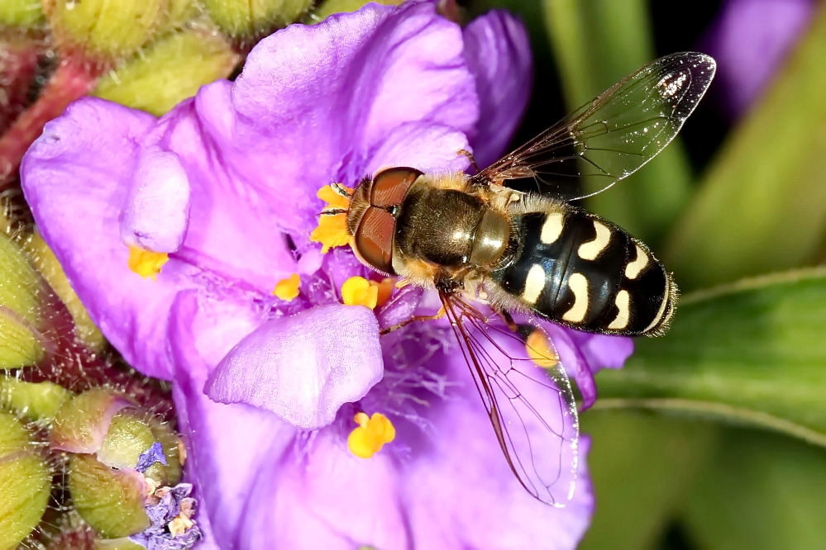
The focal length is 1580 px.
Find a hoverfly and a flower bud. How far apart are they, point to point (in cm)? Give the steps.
Hoverfly: pixel (534, 253), depth ≈ 6.5 cm
Flower bud: pixel (114, 459), depth ≈ 5.5 cm
Gap across the image ≈ 1.7 cm
Depth gap = 6.5 − 5.5 = 1.0 cm
Straight-line distance = √(gap across the image² + depth gap²) = √(1.7² + 1.0²) = 2.0 cm
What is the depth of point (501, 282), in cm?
6.5
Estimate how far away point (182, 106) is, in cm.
6.0
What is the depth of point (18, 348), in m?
0.057
